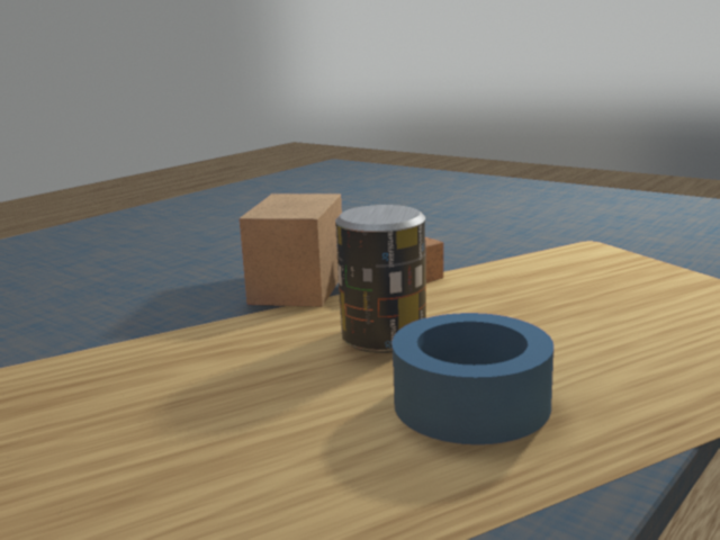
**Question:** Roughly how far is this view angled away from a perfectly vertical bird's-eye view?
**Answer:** 72°

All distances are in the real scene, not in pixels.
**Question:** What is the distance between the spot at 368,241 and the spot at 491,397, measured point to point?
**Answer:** 17.5 cm

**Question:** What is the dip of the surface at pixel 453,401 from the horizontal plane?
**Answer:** 90°

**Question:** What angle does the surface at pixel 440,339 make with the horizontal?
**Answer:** 90°

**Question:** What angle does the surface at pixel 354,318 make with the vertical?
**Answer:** 0°

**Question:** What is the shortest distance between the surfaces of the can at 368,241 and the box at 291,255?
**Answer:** 6.1 cm

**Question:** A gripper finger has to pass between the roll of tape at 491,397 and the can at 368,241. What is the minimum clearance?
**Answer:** 4.7 cm

